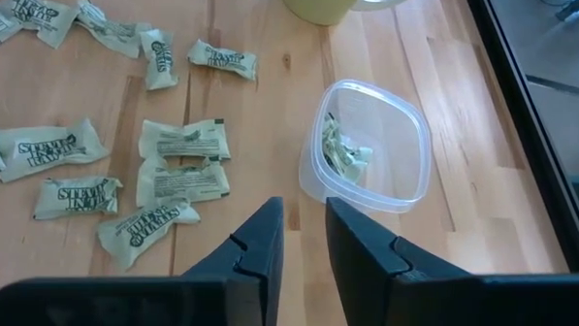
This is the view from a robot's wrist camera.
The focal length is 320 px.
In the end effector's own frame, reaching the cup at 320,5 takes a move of 0.027 m right, 0.088 m up and 0.239 m forward.
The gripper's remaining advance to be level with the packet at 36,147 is 0.084 m.
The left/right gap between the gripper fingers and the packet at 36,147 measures 0.159 m left.
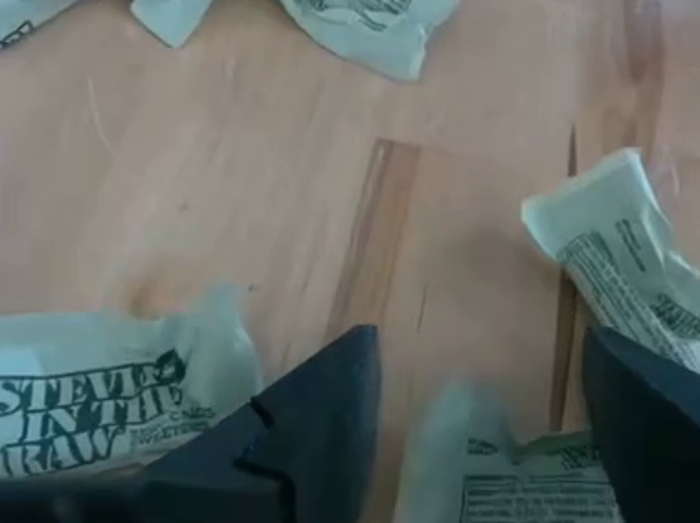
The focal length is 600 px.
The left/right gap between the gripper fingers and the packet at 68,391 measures 0.071 m left.
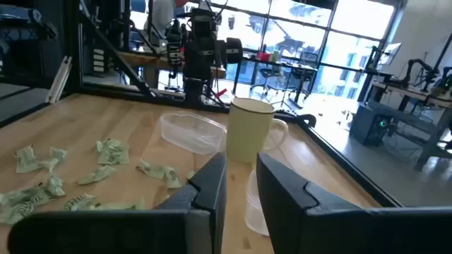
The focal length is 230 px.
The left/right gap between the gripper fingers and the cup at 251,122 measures 0.041 m right.
